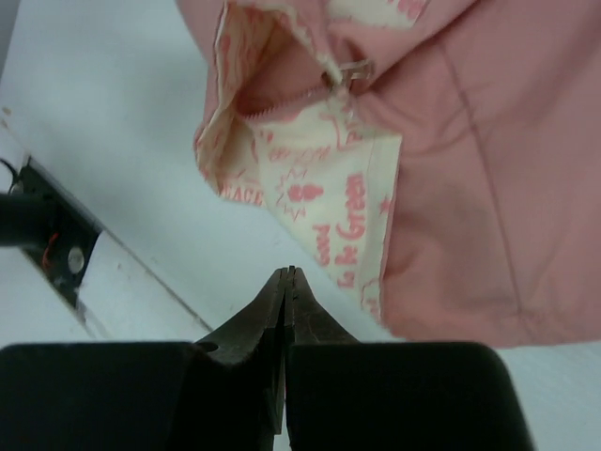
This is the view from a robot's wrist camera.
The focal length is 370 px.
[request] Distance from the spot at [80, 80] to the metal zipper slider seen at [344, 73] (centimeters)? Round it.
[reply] 38 centimeters
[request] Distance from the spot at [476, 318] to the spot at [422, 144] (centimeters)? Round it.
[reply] 10 centimeters
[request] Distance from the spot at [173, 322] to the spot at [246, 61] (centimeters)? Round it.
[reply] 22 centimeters
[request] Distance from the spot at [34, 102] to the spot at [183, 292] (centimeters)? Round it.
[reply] 40 centimeters
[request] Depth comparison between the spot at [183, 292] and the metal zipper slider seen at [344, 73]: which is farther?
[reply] The spot at [183, 292]
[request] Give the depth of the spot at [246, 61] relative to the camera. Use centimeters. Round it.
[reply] 25 centimeters
